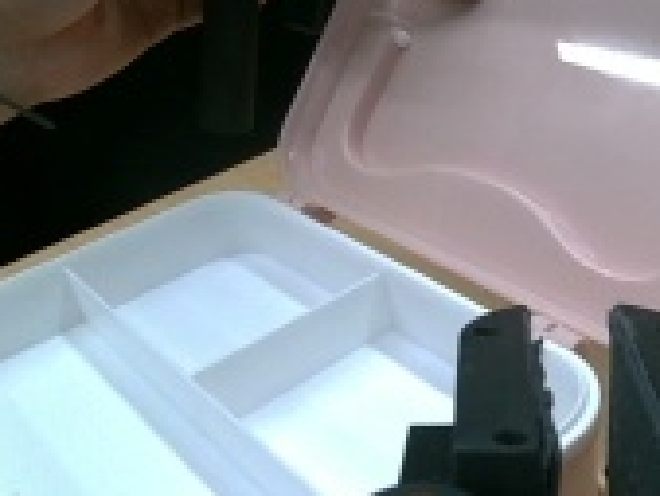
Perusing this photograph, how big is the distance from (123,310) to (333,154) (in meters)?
0.107

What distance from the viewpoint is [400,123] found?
0.357 metres

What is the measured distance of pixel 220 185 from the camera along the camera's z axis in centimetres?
71.7

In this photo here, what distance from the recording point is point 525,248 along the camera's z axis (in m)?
0.288

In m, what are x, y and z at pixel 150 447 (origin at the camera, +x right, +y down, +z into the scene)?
(-0.055, 0.063, 0.278)

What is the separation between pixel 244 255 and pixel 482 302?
176mm

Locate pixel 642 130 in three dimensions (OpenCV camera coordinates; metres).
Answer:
(0.102, -0.039, 0.268)

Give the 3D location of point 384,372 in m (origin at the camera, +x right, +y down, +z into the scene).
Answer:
(0.019, 0.042, 0.283)

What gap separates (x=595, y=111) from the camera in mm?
285

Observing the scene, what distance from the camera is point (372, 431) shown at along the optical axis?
0.854ft

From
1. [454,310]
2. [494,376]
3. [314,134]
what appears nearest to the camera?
[494,376]

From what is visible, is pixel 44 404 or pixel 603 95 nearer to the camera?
pixel 603 95

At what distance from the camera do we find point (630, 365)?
0.090 m

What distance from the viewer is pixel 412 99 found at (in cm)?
35.5

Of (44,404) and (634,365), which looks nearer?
(634,365)

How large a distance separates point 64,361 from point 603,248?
0.199 metres

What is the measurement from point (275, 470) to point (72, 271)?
0.143 meters

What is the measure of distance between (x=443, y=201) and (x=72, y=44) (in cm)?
15.2

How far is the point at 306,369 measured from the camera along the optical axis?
0.940 ft

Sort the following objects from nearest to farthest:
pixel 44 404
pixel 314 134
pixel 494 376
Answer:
pixel 494 376 → pixel 44 404 → pixel 314 134

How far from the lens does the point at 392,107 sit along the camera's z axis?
363 mm

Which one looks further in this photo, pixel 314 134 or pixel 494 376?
pixel 314 134

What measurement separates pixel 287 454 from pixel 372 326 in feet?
0.192
